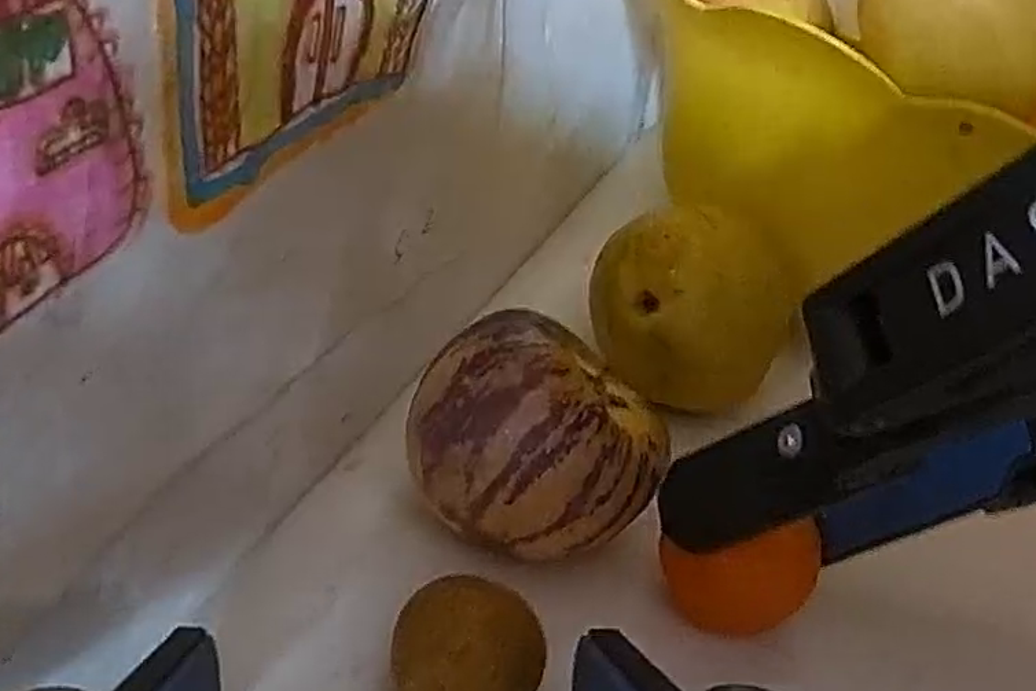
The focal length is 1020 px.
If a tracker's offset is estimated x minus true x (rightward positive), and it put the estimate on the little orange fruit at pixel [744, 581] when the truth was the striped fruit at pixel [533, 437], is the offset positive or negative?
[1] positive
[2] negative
[1] positive
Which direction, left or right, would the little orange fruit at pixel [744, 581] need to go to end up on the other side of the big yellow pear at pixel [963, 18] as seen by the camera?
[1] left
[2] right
[2] right
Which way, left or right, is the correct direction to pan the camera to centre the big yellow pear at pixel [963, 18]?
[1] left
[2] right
[2] right
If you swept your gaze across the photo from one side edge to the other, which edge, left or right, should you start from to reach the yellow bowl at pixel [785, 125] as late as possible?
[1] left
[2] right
[1] left
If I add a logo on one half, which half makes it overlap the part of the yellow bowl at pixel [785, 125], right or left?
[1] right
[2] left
[1] right
